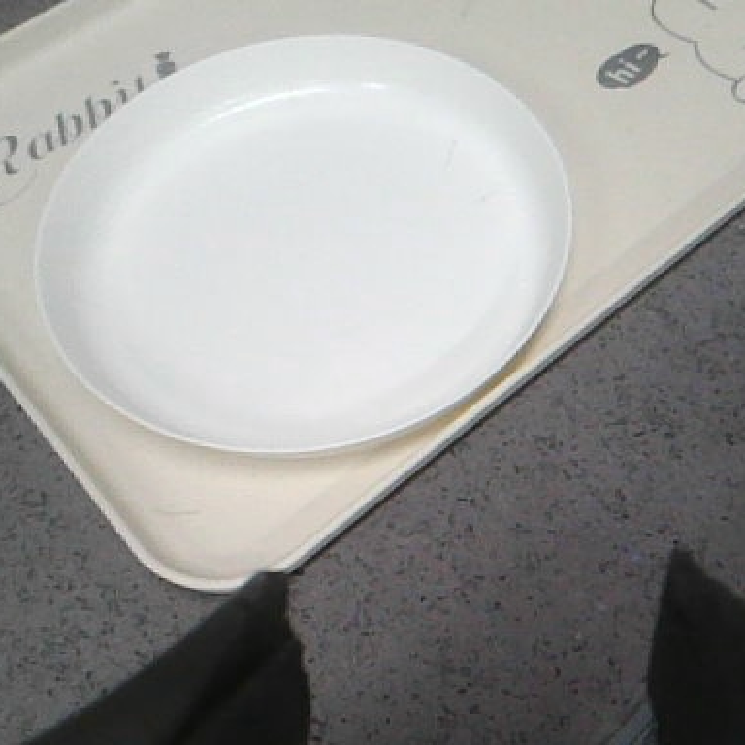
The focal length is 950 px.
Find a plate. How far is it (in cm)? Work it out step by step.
Position in the image: (305, 243)
Opposite edges: (40, 308), (567, 182)
Apparent size = √((567 - 40)² + (308 - 182)²) = 542 px
Actual size ≈ 18.4 cm
Distance = focal length · actual size / apparent size = 950 · 18.4 / 542 = 32.3 cm
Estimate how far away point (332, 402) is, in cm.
31.4
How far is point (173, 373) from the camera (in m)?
0.322
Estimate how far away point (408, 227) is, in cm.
35.0
